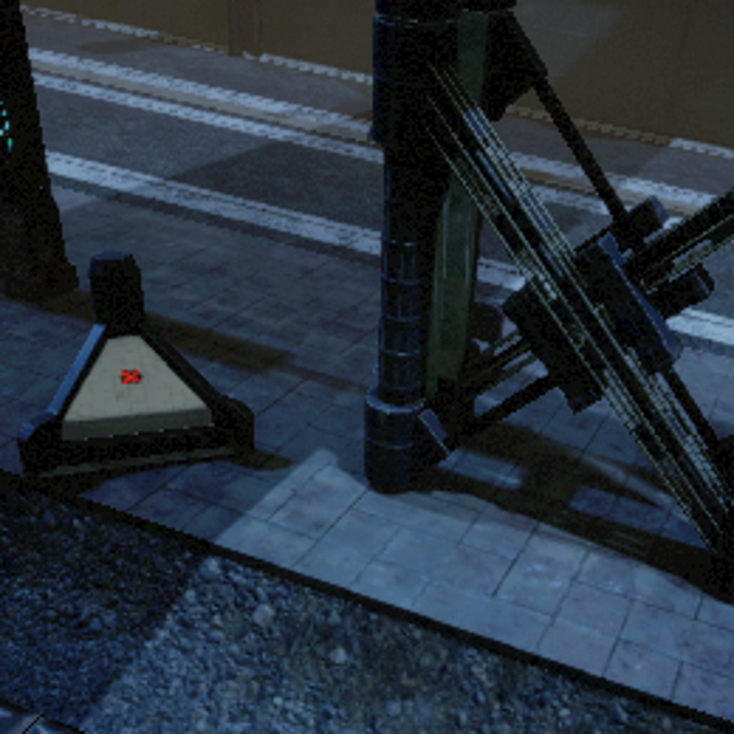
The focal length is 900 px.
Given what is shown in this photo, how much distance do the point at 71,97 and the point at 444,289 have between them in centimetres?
1166

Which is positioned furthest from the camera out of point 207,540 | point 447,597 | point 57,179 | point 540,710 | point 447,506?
point 57,179

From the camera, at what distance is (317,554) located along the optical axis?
5.92 m

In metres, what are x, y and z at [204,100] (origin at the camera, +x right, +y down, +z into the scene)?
(-2.55, -4.34, 17.04)

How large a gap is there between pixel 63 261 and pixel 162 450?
125 inches

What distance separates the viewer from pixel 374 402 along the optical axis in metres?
6.35

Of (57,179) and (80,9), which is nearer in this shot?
(57,179)

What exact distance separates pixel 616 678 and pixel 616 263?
2414 mm

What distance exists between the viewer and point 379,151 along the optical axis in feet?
49.9

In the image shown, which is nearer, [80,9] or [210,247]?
[210,247]

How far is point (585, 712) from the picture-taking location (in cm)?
496

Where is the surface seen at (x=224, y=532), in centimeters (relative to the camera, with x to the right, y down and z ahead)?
(-90, 113, 613)

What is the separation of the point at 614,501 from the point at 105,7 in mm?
20195

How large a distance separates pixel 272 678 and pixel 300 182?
8.78 meters

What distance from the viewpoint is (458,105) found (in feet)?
17.4

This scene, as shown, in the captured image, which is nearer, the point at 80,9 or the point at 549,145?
the point at 549,145

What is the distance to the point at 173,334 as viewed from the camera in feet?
28.9

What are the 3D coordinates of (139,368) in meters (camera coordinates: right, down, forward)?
(-1.56, 0.08, 6.95)

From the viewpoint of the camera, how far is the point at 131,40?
2136 cm

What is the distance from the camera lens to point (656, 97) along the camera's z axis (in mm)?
17713

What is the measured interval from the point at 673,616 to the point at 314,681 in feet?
7.64

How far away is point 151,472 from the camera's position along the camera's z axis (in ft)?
22.1

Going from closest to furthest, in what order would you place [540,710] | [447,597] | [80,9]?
[540,710] → [447,597] → [80,9]
